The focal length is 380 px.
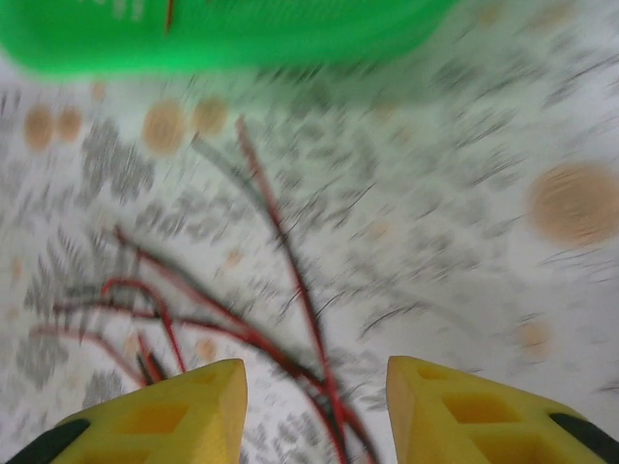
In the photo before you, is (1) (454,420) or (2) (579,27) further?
(2) (579,27)

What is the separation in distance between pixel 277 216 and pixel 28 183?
25.8cm

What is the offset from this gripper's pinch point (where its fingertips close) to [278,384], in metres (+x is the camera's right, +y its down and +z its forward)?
(-0.023, 0.062, 0.147)

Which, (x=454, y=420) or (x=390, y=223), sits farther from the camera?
(x=390, y=223)

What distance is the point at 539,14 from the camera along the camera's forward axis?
0.18 m

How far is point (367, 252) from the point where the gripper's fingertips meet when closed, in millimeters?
129

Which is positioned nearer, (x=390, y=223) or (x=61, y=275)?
(x=390, y=223)

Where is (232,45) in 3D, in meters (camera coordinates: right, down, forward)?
(-0.029, -0.068, 0.137)

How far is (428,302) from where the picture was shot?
0.666 ft

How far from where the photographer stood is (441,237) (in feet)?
0.66

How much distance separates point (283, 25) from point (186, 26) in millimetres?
77

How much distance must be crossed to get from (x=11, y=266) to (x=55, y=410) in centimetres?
13.9

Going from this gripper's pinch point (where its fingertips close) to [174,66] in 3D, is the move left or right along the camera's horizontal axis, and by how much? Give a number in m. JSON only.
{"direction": "left", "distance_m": 0.056}

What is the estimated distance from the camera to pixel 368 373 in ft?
0.71

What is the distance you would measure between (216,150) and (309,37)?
0.12 metres

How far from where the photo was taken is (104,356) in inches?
11.90

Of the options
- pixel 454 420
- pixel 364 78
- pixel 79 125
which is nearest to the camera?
pixel 454 420

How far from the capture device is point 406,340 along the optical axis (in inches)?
8.19

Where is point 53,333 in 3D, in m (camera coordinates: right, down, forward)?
(-0.227, 0.089, 0.327)

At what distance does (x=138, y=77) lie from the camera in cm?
28.3

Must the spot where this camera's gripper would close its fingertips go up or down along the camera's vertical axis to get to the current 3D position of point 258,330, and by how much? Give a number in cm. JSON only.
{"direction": "down", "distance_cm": 2.8}

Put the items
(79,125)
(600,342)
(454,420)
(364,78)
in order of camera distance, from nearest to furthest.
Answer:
(454,420), (600,342), (364,78), (79,125)

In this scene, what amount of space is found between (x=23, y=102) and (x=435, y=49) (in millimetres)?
356

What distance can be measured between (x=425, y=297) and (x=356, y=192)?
0.227 ft

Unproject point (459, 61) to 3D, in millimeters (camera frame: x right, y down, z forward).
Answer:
(77, -89, 195)

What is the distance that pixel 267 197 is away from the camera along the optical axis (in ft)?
0.79

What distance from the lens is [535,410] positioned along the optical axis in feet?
0.21
